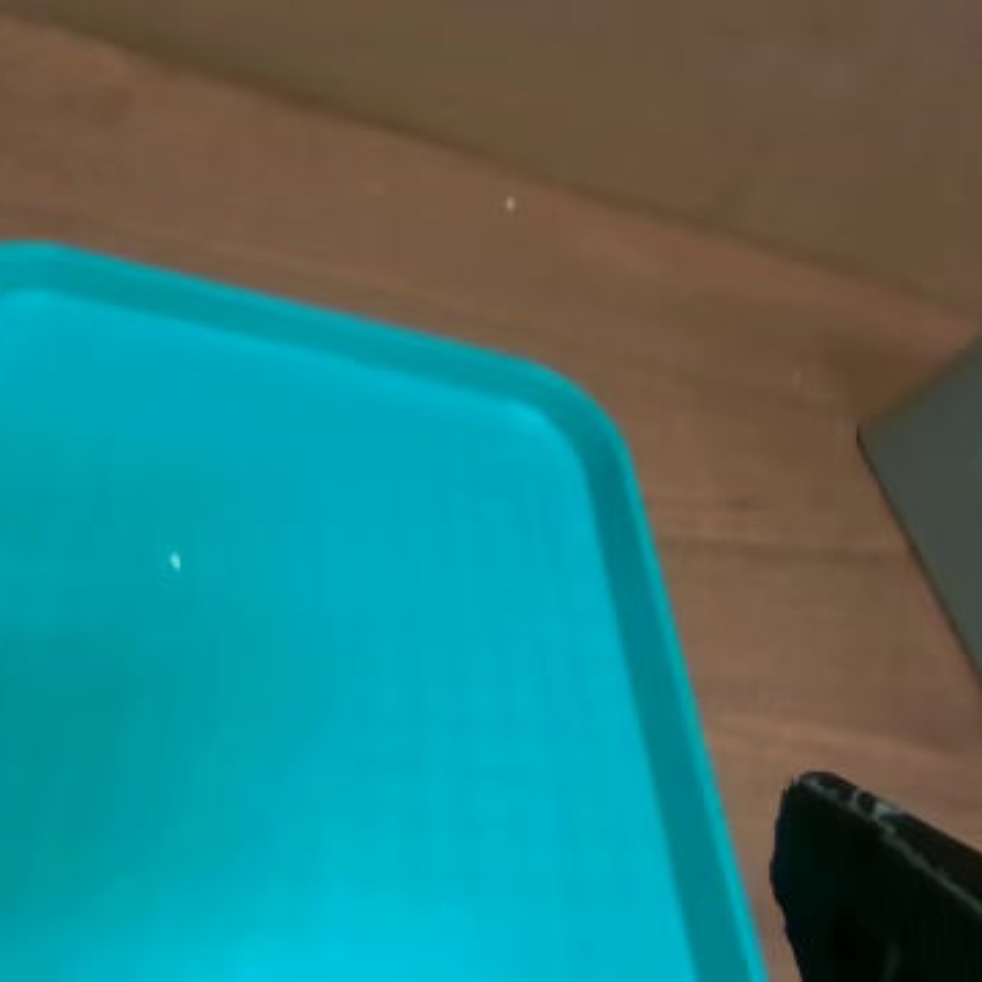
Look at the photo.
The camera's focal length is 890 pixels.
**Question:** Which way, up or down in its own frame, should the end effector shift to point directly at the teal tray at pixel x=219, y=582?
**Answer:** Down.

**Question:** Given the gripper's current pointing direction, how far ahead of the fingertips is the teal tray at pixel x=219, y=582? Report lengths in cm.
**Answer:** Approximately 19 centimeters.

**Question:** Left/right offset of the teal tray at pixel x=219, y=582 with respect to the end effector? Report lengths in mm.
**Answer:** Left: 48 millimeters.

